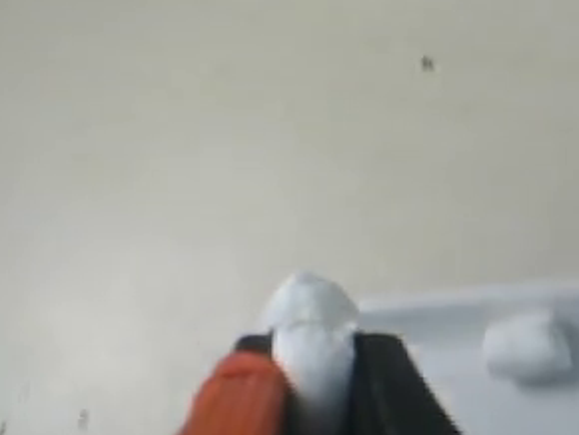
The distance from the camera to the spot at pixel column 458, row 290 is 35 cm.
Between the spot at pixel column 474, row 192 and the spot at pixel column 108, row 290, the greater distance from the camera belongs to the spot at pixel column 108, row 290.
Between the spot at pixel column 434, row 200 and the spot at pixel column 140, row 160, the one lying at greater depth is the spot at pixel column 140, row 160.
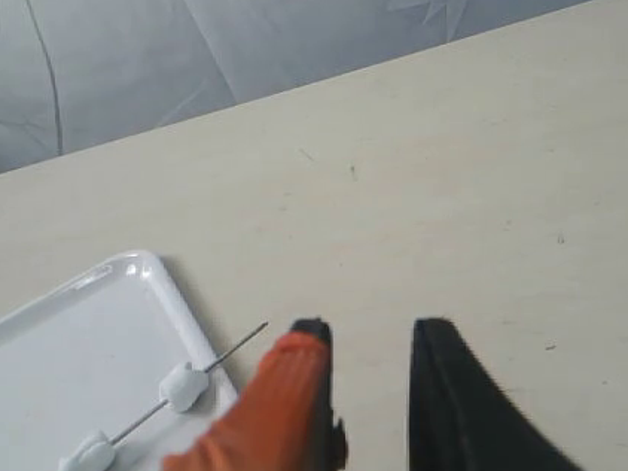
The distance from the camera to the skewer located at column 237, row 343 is 43 cm.
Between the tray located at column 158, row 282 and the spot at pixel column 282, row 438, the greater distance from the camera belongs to the tray located at column 158, row 282.
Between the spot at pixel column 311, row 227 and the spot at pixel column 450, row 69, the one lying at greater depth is the spot at pixel column 450, row 69.
